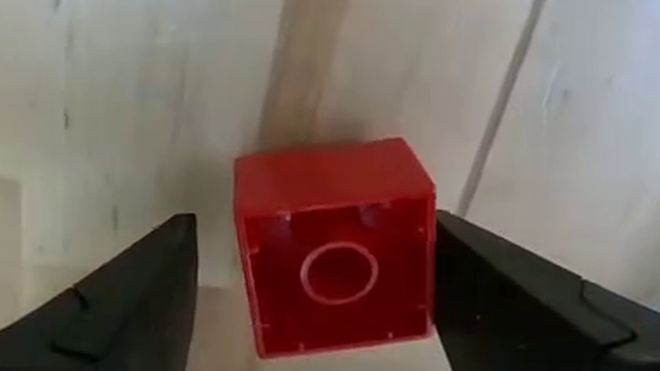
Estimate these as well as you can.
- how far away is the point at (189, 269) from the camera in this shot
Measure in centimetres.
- 9.3cm
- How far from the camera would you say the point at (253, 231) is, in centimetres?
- 9.1cm
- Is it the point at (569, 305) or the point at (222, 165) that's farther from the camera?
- the point at (222, 165)
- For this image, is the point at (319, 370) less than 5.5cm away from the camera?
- no
